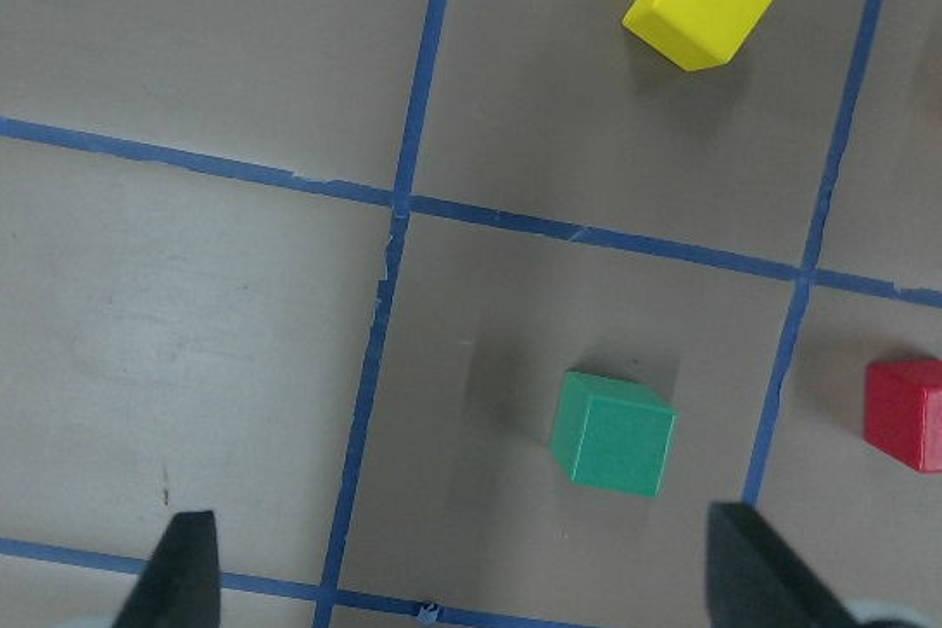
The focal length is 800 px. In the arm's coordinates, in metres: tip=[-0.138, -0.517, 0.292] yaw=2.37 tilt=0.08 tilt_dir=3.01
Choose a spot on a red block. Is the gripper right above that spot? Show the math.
Red block: at (904, 388)
Spot straight below the gripper: (387, 300)
Offset right in the image ≈ 0.290 m
Offset up in the image ≈ -0.054 m
Image right, in the arm's axes = (cos(yaw), sin(yaw)) = (cos(2.37), sin(2.37)) = (-0.717, 0.697)
Image up, in the arm's axes = (-sin(yaw), cos(yaw)) = (-0.697, -0.717)
Move = offset right * image right + offset up * image up = 0.290 * (-0.717, 0.697) + (-0.054) * (-0.697, -0.717) = (-0.170, 0.241) m
Target = tip + move = (-0.138, -0.517) + (-0.170, 0.241) = (-0.308, -0.276) m
Length of the move = sqrt((-0.170)^2 + 0.241^2) = 0.295 m
Lined up (within 0.02 m)? 0.295 >= 0.02, so no
